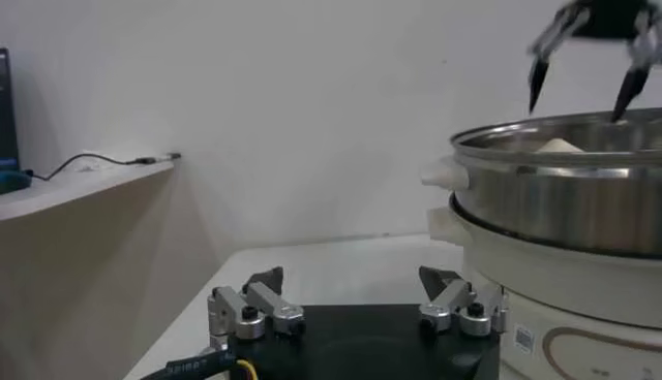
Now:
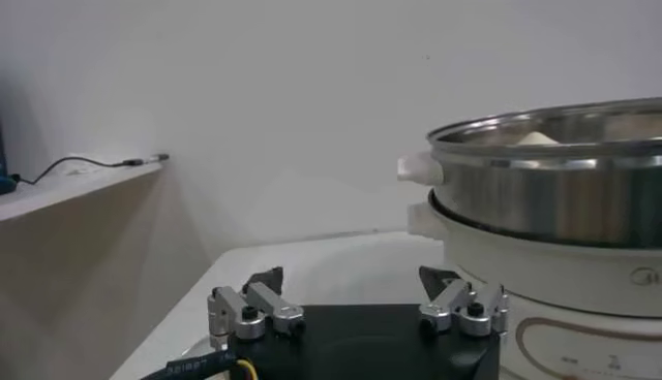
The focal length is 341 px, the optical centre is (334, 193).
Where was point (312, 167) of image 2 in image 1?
[325, 169]
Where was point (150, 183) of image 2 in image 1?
[161, 182]
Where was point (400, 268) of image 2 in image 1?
[414, 273]
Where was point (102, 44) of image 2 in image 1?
[118, 42]
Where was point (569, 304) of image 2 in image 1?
[601, 314]
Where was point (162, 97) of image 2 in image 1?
[176, 96]
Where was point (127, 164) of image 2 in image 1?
[140, 162]
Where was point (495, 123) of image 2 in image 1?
[519, 128]
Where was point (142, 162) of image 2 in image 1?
[154, 161]
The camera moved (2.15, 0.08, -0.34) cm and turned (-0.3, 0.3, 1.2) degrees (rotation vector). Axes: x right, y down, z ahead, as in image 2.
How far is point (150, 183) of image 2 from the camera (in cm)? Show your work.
Same point in image 1: (161, 182)
Lens distortion: small
With the camera's turn undone = (161, 182) rotated by (0.3, -0.3, -1.2) degrees = (159, 184)
Parallax in x = 159 - 150 = 9 px, too small to triangulate
Depth: about 73.1 cm
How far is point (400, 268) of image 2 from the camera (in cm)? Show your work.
Same point in image 1: (414, 273)
Lens distortion: small
With the camera's turn undone = (414, 273) rotated by (0.3, -0.3, -1.2) degrees = (414, 269)
Parallax in x = 414 - 400 = 14 px
Pixels from centre = 414 - 334 = 80 px
Depth = (focal length * move right - pixels from centre * move ahead) / parallax = (341 * 2.15 - 80 * (-0.34)) / 14 = (733.15 - (-27.2)) / 14 = 760.35 / 14 = 54.3 cm
